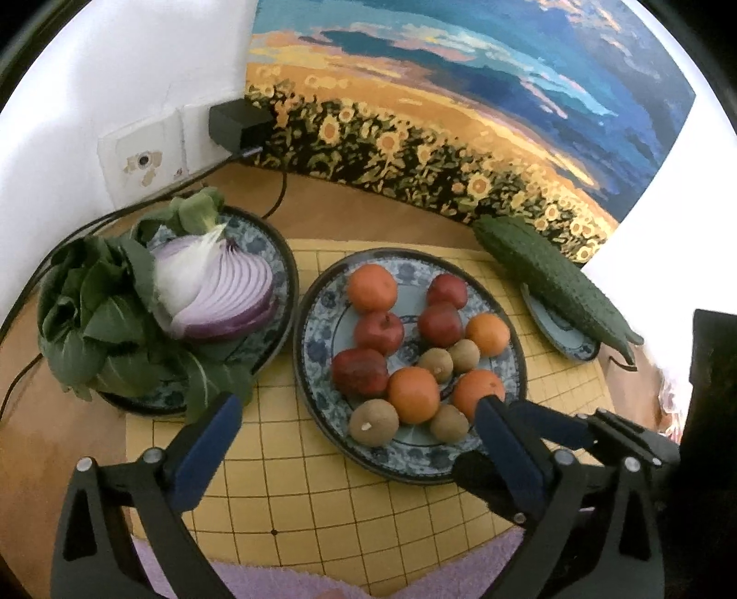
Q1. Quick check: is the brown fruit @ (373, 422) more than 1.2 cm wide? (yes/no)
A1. Yes.

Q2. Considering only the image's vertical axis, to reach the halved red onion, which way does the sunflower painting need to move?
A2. Down.

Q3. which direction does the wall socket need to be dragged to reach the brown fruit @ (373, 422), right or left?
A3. Right.

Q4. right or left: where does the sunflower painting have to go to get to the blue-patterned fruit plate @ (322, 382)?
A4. Left.

